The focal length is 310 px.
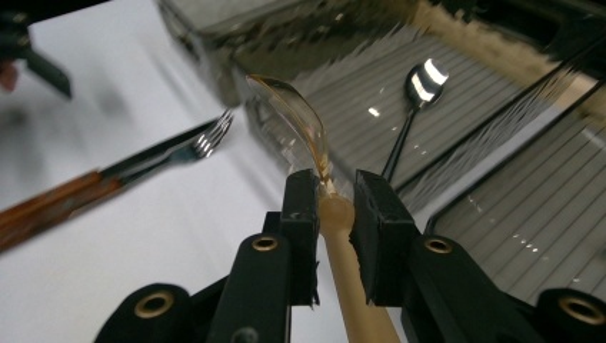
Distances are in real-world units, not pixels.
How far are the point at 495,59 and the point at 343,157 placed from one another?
0.201 meters

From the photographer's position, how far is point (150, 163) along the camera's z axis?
0.257m

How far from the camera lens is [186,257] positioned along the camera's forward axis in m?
0.213

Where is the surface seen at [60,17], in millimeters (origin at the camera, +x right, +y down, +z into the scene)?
(-323, -205, 412)

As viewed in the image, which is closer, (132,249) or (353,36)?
(132,249)

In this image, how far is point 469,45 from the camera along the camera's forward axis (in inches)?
12.99

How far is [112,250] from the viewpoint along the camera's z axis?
0.218 meters

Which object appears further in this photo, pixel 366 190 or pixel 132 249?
pixel 132 249

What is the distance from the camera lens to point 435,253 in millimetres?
65

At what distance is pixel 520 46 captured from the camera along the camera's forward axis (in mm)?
296

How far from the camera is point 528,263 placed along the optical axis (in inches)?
7.82

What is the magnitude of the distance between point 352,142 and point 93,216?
21.2cm

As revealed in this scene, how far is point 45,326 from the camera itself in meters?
0.192

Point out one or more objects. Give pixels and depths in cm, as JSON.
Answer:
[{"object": "metal spoon", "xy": [420, 79], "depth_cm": 29.0}]

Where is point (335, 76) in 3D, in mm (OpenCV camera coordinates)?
(33, -97, 316)

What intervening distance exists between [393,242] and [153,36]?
16.14 inches

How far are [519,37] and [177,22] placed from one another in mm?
317

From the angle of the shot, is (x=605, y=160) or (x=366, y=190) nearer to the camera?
(x=366, y=190)
